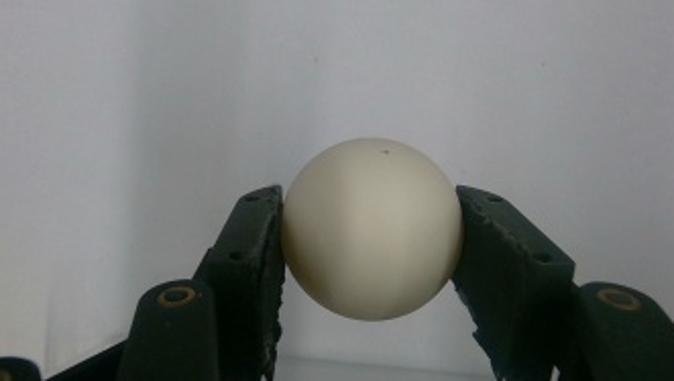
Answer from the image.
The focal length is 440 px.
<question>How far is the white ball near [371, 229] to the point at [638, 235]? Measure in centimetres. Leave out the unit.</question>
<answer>22.9</answer>
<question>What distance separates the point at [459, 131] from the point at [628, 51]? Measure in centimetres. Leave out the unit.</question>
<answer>9.8</answer>
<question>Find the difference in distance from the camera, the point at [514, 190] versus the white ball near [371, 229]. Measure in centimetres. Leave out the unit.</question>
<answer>17.1</answer>
